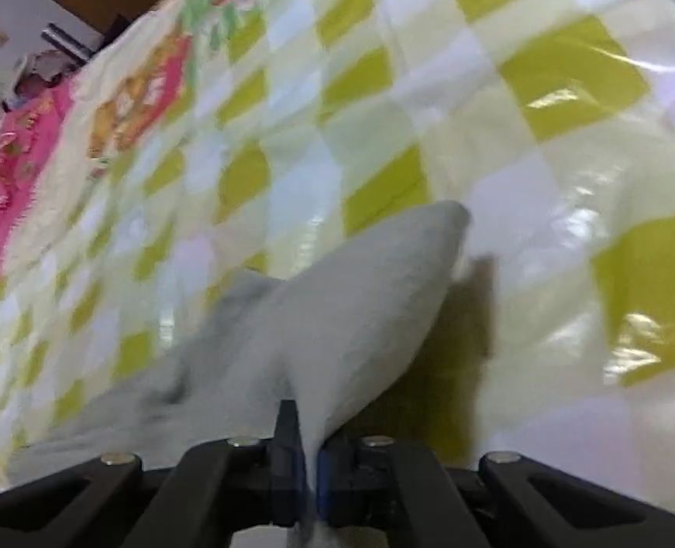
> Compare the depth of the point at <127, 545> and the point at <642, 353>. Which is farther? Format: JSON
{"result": "point at <642, 353>"}
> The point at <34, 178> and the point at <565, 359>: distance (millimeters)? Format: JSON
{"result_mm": 1194}
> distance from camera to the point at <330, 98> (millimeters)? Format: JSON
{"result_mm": 390}
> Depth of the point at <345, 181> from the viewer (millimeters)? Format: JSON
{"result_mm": 332}
